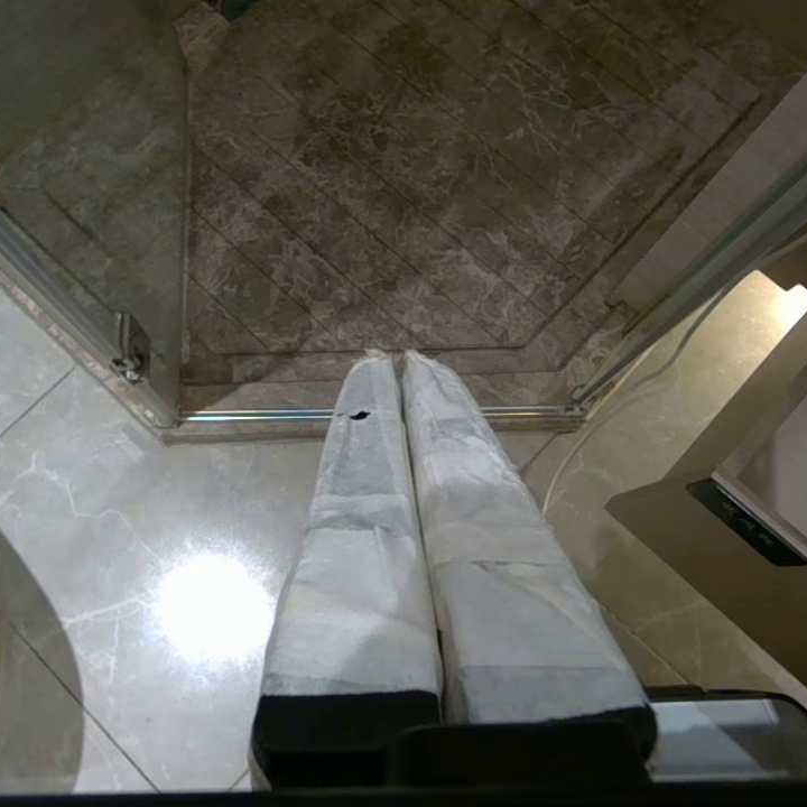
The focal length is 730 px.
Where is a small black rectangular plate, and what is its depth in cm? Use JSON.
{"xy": [748, 525], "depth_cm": 58.6}
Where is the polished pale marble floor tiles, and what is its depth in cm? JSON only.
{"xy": [154, 560], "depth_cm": 101.1}
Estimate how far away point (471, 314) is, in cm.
107.1
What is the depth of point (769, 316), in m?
1.086
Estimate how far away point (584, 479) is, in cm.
103.5
